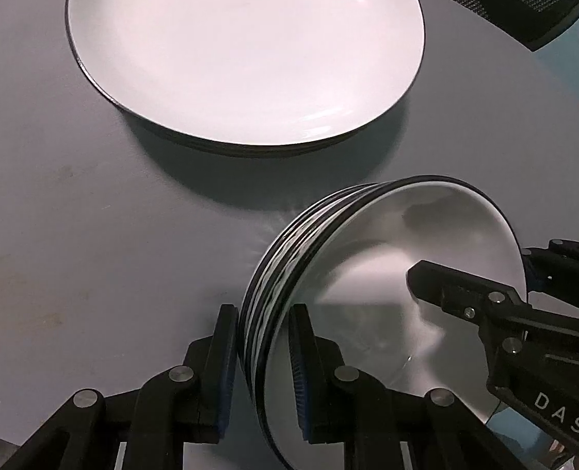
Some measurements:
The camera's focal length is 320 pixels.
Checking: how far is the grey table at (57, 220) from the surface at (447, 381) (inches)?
Roughly 8.2 inches
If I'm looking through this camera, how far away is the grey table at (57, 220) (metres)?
Roughly 0.131 metres
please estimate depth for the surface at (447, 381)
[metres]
Roughly 0.125 metres
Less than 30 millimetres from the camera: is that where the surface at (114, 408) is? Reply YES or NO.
NO
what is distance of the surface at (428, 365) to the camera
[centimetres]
Roughly 13.7 centimetres
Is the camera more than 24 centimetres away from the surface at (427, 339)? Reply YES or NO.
NO
